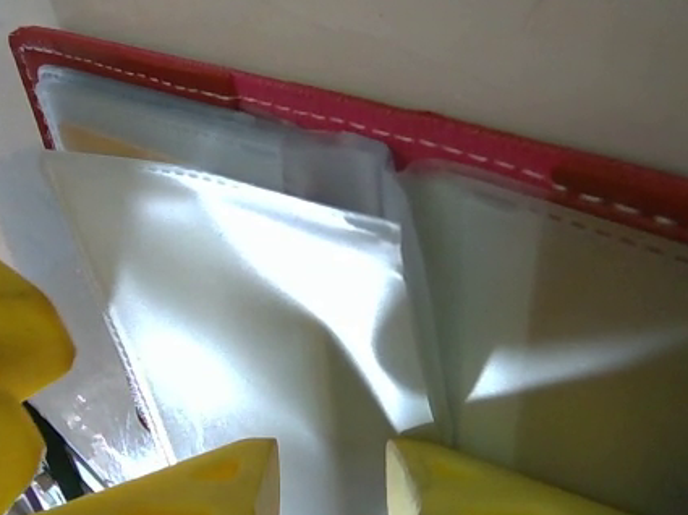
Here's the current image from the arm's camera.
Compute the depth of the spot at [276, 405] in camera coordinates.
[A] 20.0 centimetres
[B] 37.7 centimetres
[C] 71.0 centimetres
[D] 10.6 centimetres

[D]

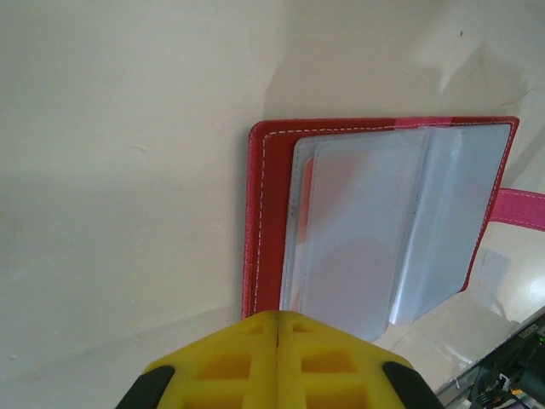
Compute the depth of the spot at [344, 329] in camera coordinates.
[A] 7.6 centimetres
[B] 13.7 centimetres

[B]

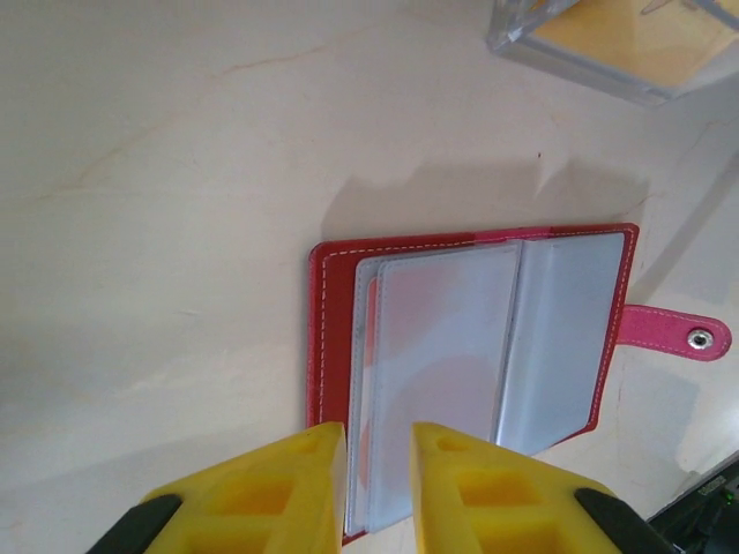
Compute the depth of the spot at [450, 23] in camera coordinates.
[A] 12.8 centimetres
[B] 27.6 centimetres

[A]

